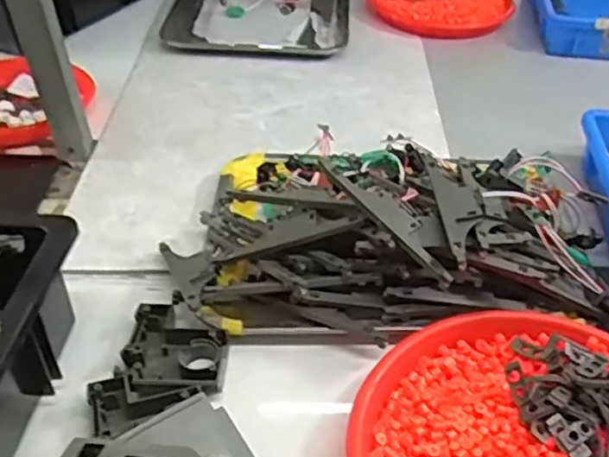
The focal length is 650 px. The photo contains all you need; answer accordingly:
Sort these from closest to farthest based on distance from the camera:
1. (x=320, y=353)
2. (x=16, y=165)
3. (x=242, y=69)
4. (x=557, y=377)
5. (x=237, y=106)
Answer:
(x=557, y=377) < (x=320, y=353) < (x=16, y=165) < (x=237, y=106) < (x=242, y=69)

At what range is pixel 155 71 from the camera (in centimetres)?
95.3

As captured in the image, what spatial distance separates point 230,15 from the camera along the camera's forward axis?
110.5 centimetres

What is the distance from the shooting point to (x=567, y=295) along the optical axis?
1.714 ft

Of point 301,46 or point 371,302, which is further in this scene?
point 301,46

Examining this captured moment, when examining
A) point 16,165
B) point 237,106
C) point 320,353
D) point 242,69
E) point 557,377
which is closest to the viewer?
point 557,377

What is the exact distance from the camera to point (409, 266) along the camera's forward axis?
510 millimetres

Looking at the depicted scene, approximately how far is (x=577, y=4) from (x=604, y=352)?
958 millimetres

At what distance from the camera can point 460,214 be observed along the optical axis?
0.51 m

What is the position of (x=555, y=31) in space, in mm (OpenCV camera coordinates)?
(386, -300, 997)

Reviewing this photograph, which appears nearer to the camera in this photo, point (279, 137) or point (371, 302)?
point (371, 302)

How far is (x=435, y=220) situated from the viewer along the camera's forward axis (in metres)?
0.53

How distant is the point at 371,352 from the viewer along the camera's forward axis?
1.693 ft

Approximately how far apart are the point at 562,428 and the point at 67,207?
52.0cm

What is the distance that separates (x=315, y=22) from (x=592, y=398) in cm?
80.6

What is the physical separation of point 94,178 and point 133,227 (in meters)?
0.10

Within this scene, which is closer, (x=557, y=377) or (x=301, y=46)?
(x=557, y=377)

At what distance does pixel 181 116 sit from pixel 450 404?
531mm

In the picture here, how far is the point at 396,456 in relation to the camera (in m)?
0.43

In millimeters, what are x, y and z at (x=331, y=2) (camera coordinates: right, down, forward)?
(49, -373, 1141)

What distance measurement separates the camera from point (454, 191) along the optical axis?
1.738ft

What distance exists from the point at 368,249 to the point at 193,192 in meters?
0.28

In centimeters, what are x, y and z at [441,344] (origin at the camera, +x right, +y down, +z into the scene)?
(11.0, 9.3, 50.7)
